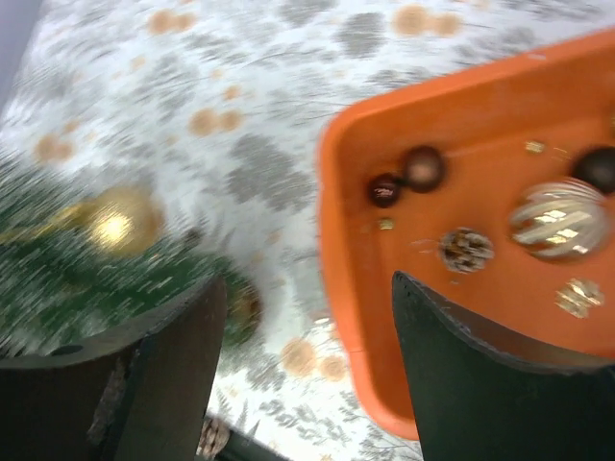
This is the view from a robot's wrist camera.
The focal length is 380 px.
Which side of the frame should the arm head for if it wants to avoid the gold ball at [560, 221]: right or left?
Answer:
Left
With left and right reversed by mistake, which of the pine cone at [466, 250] or the gold ball would be picked as 'the one on the left'?
Answer:
The gold ball
Suppose the lens faces north horizontally: is the orange tray at [550, 96] more to the west or east of the image centre?
Answer:
East
